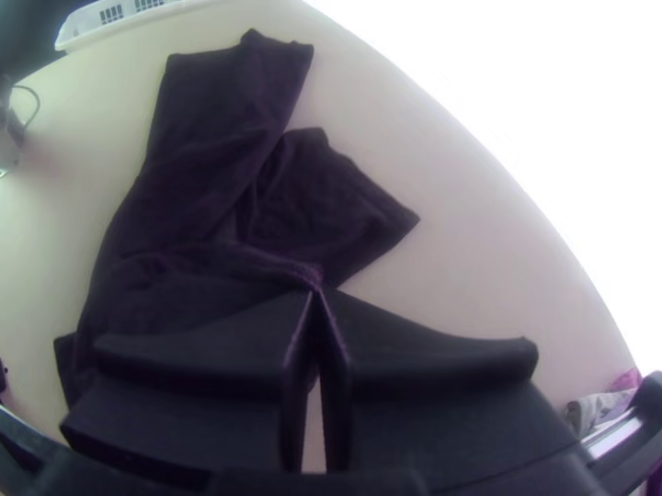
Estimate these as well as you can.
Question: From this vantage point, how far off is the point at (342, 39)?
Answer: approx. 20.1 in

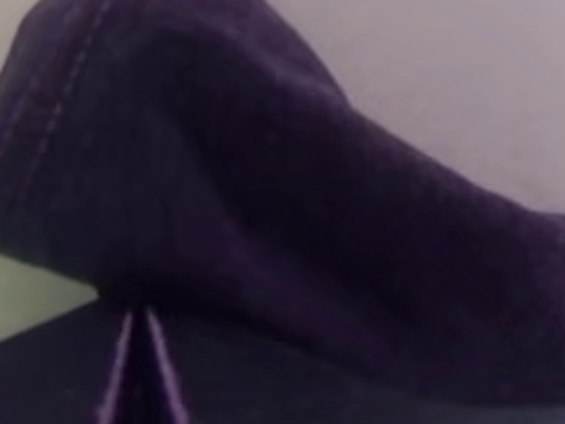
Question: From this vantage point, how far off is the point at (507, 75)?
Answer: approx. 6.9 in

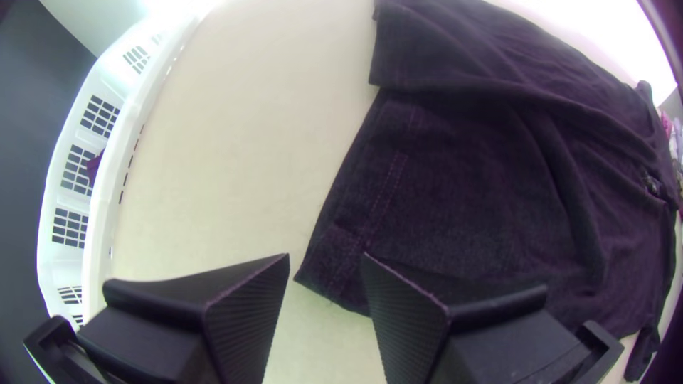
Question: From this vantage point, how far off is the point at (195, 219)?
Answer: approx. 6.4 in

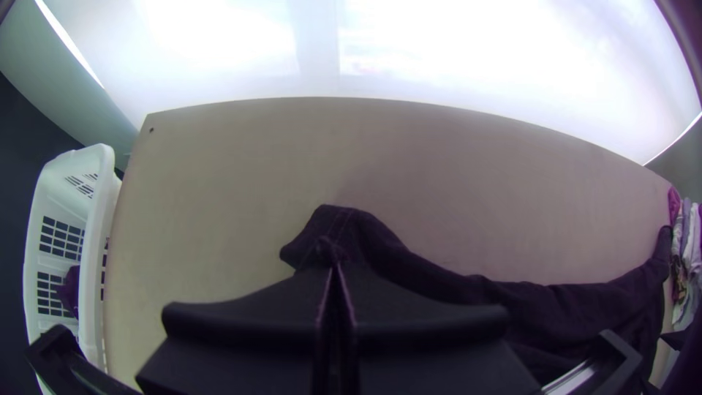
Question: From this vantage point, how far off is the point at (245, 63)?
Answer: approx. 16.4 in

